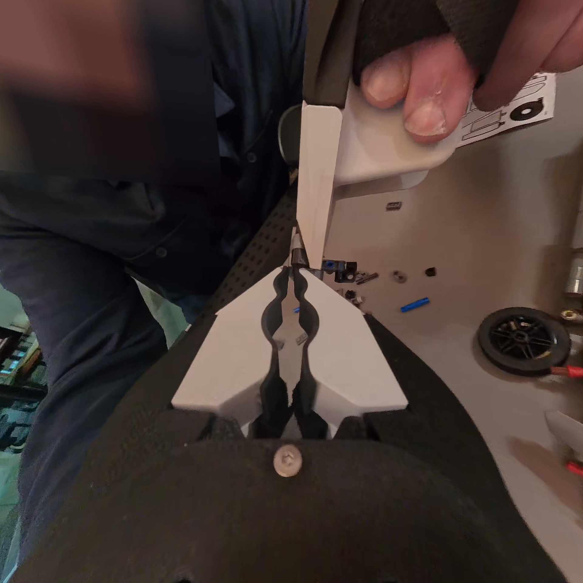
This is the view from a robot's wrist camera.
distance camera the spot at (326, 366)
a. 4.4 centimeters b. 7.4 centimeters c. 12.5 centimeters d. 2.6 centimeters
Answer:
b.
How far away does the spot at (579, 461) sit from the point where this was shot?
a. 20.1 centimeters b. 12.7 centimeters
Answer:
b.
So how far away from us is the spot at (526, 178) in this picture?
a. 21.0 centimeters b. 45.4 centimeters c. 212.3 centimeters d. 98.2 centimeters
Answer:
a.
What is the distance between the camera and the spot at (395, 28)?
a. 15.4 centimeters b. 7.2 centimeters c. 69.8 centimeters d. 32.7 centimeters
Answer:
b.
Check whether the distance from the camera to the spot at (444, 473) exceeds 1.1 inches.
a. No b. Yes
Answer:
b.
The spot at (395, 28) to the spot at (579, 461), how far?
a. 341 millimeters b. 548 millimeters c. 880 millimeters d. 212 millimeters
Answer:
d.
